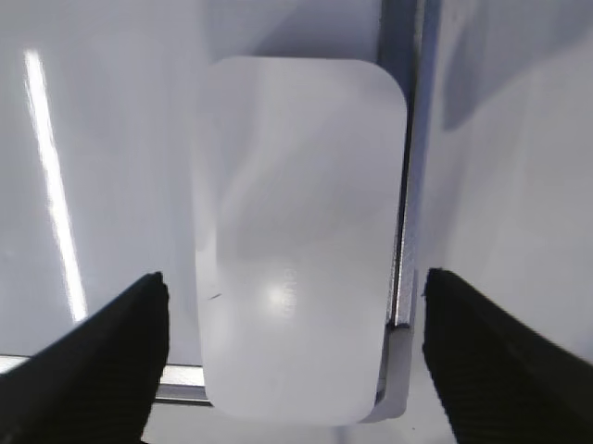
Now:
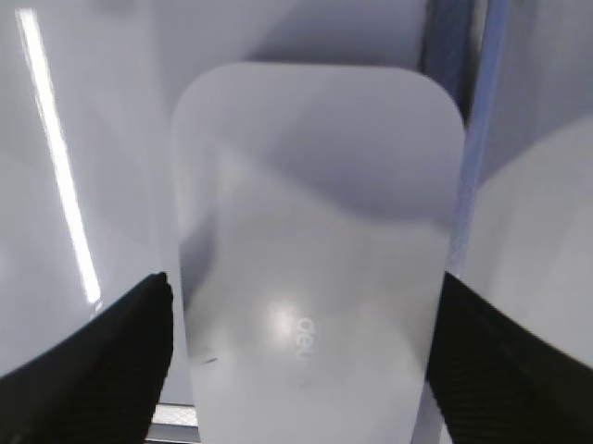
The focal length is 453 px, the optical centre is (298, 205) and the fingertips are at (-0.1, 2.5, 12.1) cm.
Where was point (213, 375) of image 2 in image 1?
[217, 311]
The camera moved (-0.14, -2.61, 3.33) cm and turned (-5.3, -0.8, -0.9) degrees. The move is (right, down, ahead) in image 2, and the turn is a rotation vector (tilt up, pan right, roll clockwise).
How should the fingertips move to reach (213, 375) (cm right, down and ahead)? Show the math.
Match in image 1: (217, 311)
Lens distortion: small
Corrected for the turn = (217, 311) rotated by (5.3, 0.8, 0.9) degrees = (224, 266)
Disparity in y = 266 - 375 = -109 px
Pixels from centre = 266 - 205 = 61 px
Depth = (focal length * move down - pixels from centre * move ahead) / disparity = (453 * (-2.61) - 61 * 3.33) / (-109) = (-1182.33 - 203.13) / (-109) = -1385.46 / (-109) = 12.7 cm
Right of the camera = (x - centre x) * depth / focal length = (213 - 298) * 12.7 / 453 = -2.4 cm
Down from the camera = (y - centre y) * depth / focal length = (375 - 205) * 12.7 / 453 = 4.8 cm
From the fingertips = (right, down, depth) - fingertips = (-2.4, 4.8, 12.7) - (-0.1, 2.5, 12.1) = (-2.3, 2.3, 0.6) cm
Between the fingers? no
